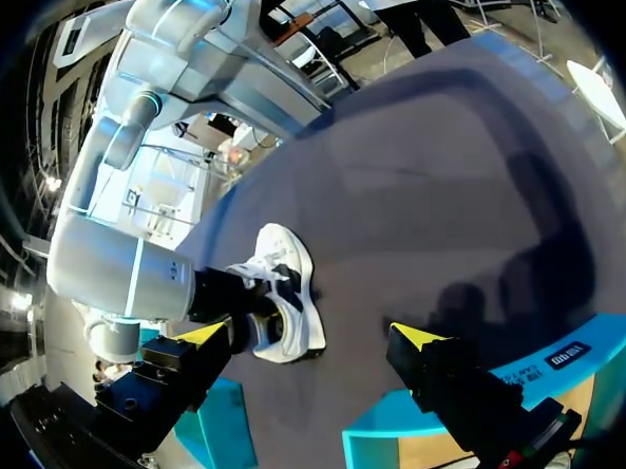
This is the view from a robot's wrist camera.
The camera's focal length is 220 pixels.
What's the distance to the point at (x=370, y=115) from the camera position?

Depth: 0.441m.

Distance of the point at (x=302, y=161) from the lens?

Close to 0.543m.

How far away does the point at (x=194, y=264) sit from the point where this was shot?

Depth: 0.836m.

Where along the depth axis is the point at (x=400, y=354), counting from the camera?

Looks like 0.078m.

